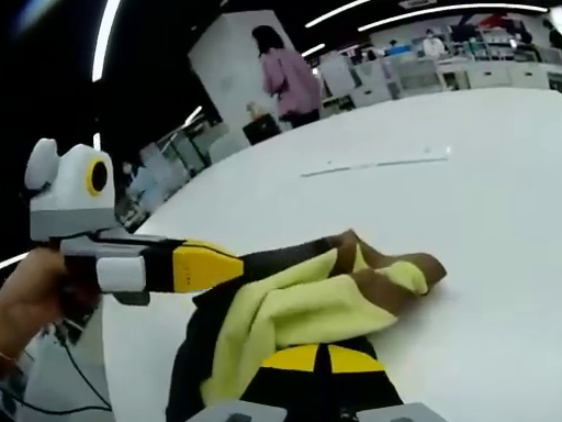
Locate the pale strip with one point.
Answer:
[375, 162]

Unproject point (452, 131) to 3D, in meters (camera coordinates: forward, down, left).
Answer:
(0.326, -0.159, -0.305)

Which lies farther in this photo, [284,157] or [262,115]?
[262,115]

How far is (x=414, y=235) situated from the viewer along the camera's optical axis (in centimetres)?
19.4

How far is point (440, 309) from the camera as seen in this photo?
123mm

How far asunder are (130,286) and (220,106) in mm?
3618

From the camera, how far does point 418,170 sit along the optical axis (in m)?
0.280

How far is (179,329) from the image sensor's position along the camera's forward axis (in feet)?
0.883

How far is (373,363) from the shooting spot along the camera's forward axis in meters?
0.075

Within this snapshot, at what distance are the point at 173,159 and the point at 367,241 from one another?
539.5 cm

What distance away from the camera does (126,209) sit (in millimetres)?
4435

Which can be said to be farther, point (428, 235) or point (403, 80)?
point (403, 80)

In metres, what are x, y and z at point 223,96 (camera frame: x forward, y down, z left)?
(3.063, -1.686, 0.888)

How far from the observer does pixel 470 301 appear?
0.113 meters

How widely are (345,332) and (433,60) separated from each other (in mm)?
2239

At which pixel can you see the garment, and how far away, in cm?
(304,302), 12.1 cm

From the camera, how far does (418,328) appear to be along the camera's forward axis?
0.404 feet

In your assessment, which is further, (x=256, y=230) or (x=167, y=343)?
(x=256, y=230)

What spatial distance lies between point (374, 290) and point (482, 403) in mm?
104
